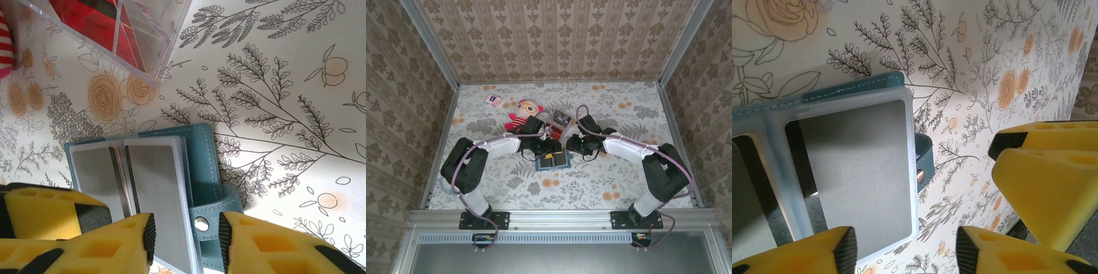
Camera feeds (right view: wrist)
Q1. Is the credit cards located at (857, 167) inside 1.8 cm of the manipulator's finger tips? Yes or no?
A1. No

